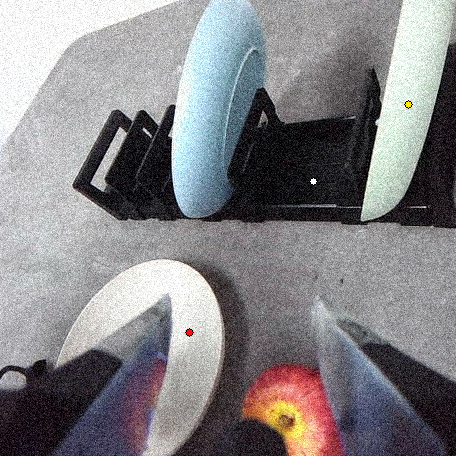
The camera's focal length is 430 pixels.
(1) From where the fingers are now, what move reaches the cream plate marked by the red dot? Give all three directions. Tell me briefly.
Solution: Should be 5.1cm to the left, 16.8cm down and 22.6cm forward.
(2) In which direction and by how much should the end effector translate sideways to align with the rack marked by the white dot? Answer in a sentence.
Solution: I'd say 7.0cm to the right.
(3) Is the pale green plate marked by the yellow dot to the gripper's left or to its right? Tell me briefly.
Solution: Right, no doubt.
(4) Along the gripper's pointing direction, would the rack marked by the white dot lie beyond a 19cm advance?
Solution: yes
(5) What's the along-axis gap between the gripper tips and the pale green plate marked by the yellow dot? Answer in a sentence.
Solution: The pale green plate marked by the yellow dot is 11.9cm ahead.
